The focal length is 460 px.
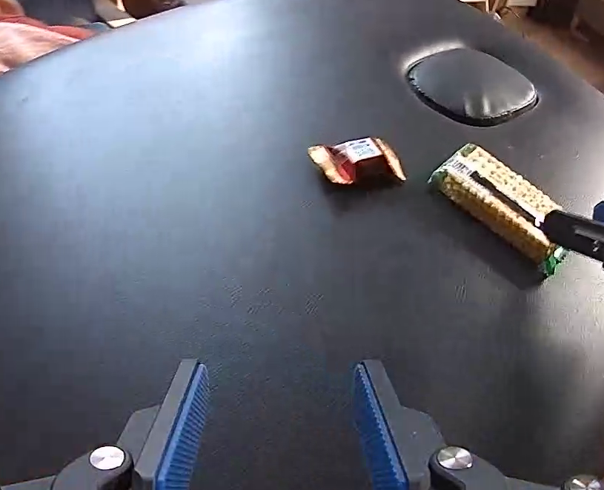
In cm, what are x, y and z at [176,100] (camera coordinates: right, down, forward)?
(-9.9, -11.6, 34.0)

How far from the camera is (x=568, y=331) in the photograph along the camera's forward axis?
0.25 meters

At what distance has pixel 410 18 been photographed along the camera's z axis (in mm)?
485

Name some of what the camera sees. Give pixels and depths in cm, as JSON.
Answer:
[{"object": "candy wrapper", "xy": [356, 160], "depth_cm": 28.7}, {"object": "cracker packet", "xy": [502, 197], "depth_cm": 28.0}]

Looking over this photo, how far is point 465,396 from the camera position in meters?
0.22

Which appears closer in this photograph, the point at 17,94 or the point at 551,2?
the point at 17,94

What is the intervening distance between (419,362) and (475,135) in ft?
0.72

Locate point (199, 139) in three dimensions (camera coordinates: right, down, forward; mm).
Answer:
(-73, -76, 314)

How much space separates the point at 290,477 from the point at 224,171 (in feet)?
0.64

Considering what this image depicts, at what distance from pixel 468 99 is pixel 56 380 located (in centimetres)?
39.6

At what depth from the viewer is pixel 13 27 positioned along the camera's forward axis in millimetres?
441

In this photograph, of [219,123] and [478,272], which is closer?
[478,272]

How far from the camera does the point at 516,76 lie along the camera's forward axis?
1.427 feet

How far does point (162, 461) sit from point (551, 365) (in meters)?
0.23

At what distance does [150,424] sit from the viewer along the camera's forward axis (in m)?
0.09

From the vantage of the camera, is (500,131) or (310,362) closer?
(310,362)

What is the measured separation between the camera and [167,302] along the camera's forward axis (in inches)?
9.24

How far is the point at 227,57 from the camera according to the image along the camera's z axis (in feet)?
1.27
